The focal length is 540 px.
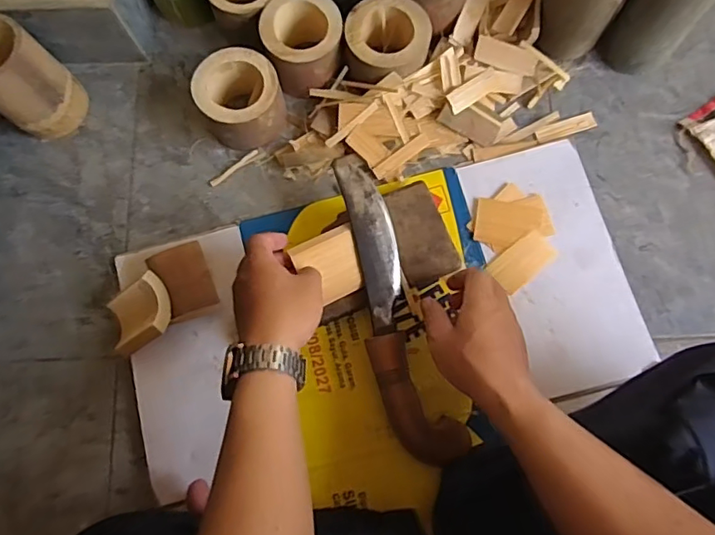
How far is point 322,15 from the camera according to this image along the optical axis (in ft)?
2.03

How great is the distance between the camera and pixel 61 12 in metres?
0.60

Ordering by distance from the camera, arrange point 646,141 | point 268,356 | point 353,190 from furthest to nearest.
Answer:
point 646,141
point 353,190
point 268,356

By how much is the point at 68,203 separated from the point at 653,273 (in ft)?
2.21

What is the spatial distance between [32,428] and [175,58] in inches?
18.18

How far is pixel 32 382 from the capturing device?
0.59 metres

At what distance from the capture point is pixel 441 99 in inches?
24.38

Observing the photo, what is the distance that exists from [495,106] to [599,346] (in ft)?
0.98

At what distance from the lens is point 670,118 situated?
64.5 centimetres

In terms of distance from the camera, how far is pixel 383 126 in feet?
2.03

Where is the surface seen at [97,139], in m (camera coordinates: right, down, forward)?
(-0.315, -0.154, 0.659)

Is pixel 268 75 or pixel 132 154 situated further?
pixel 132 154

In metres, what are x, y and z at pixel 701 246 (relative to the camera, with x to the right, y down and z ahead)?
(0.382, -0.024, 0.605)

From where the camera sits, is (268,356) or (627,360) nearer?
(268,356)

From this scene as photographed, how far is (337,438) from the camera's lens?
56.6cm

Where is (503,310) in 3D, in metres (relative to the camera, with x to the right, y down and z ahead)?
(0.131, 0.038, 0.489)

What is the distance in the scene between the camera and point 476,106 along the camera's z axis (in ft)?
2.08

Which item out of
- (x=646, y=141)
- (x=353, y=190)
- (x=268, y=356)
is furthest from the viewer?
(x=646, y=141)

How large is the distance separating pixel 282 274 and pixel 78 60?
0.43 metres

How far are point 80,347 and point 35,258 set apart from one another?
0.13 metres

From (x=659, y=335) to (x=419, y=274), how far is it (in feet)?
0.88

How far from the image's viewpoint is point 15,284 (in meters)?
0.62
